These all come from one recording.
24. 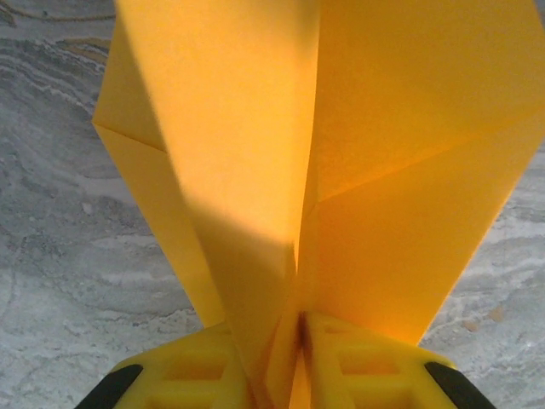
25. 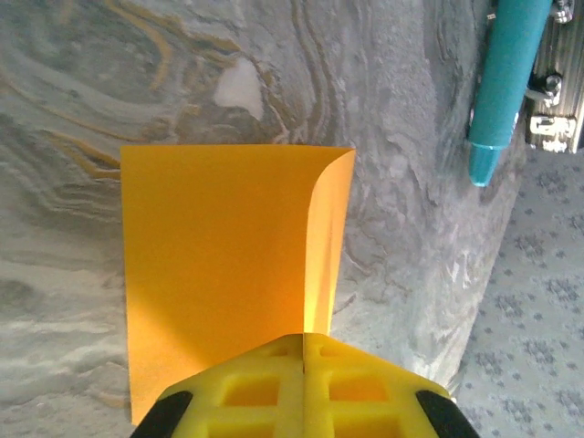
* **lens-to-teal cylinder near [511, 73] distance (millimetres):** 266
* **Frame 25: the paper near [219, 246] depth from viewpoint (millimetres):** 104
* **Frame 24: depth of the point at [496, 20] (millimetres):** 76
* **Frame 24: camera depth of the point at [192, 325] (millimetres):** 94
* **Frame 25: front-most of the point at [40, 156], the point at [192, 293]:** point at [40, 156]
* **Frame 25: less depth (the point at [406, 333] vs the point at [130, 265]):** point at [130, 265]
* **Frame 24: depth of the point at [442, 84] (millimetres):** 80
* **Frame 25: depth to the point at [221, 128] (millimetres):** 119
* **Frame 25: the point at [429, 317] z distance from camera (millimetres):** 378
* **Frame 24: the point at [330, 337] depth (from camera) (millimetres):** 73
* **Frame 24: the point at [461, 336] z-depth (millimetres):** 97
